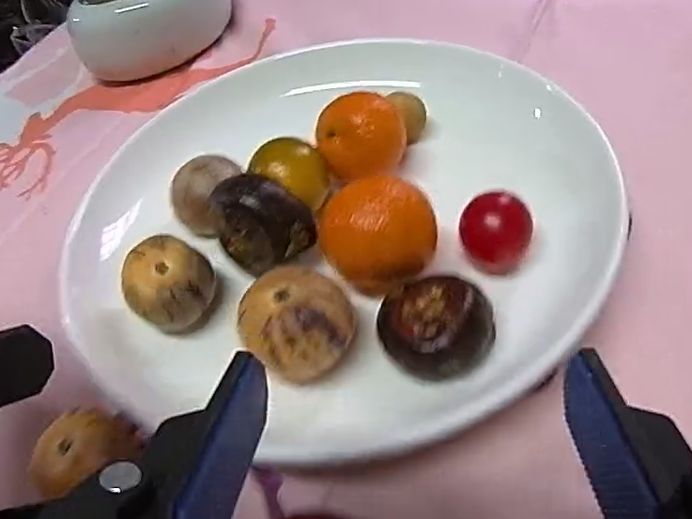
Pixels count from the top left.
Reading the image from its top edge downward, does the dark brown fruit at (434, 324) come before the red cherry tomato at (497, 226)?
no
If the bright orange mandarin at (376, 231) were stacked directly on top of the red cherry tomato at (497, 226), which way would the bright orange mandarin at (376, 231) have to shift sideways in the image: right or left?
right
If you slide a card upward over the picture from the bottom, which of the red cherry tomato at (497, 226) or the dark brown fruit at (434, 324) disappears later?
the red cherry tomato
